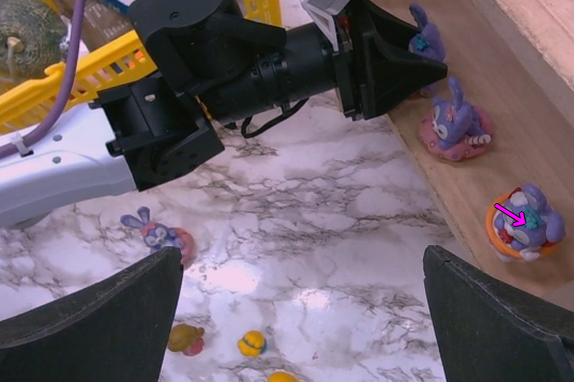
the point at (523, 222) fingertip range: 19.5 cm
